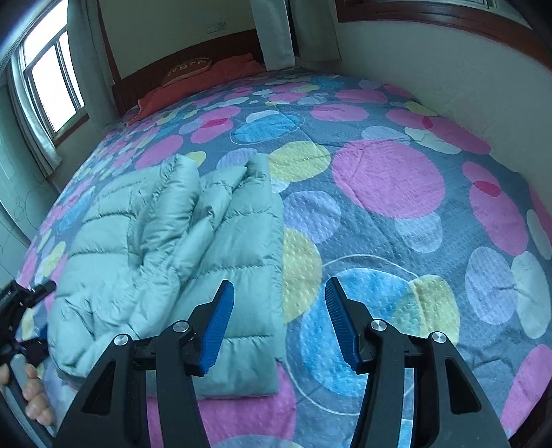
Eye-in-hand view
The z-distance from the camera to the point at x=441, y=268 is 161 millimeters.
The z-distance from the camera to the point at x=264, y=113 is 500 millimeters.
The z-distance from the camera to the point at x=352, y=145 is 315 millimeters.
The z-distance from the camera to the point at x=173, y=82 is 1086 millimeters.
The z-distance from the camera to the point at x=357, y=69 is 659 millimeters.
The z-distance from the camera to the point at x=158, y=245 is 152 millimeters.
